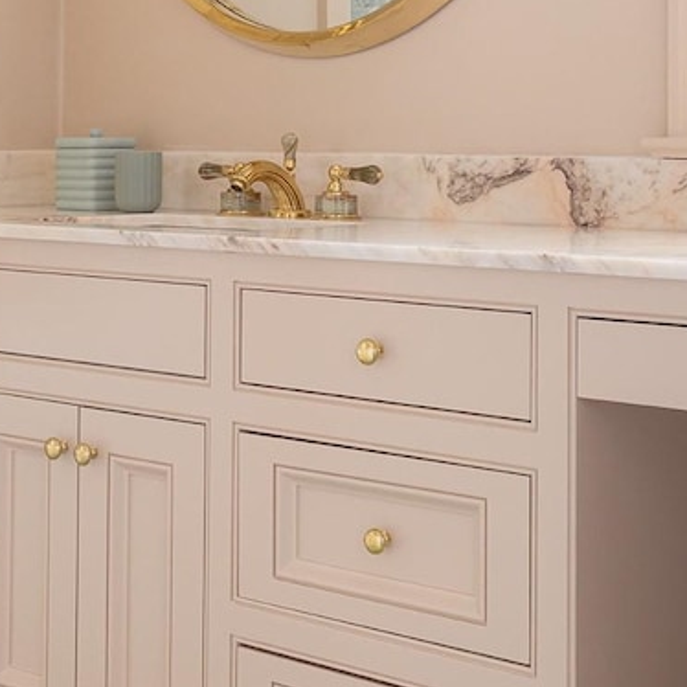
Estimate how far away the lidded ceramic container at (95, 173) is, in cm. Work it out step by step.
Edges: (94, 131), (94, 214)
Real span ≈ 14.1 cm
Apparent span = 214 − 131 = 83 px
Focal length ≈ 1630 px
Distance from the camera = focal length × real span / apparent span = 1630 × 14.1 / 83 = 276.9 cm
